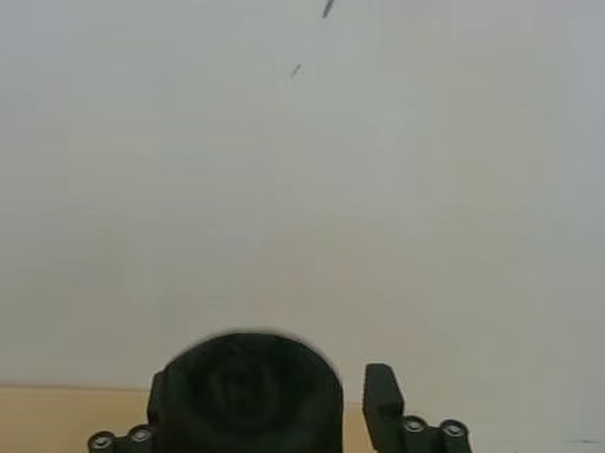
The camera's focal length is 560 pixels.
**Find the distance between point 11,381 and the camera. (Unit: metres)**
Looks like 0.306 m.

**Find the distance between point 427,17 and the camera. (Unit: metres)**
Looks like 0.248 m.

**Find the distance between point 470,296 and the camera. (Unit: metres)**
Looks like 0.336 m.

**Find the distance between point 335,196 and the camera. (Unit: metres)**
Looks like 0.285 m.

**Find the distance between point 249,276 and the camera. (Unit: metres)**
Looks like 0.300 m.

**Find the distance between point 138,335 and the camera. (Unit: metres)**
Looks like 0.306 m.

